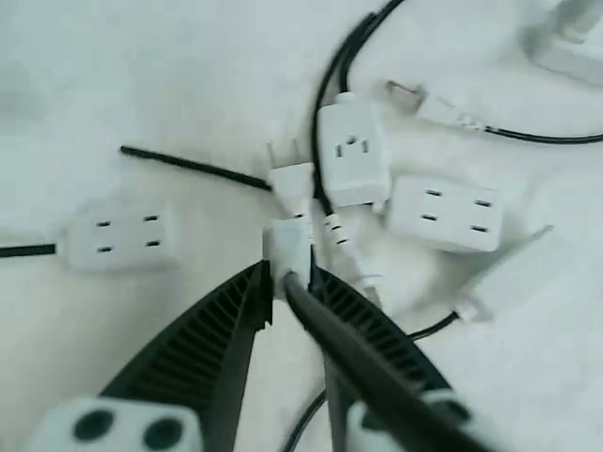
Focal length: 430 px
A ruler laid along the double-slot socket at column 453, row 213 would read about 5.0 cm.
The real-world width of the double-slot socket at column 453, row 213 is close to 3.2 cm.
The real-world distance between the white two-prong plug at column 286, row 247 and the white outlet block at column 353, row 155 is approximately 8.0 cm.
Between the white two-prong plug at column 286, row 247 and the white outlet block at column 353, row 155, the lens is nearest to the white two-prong plug.
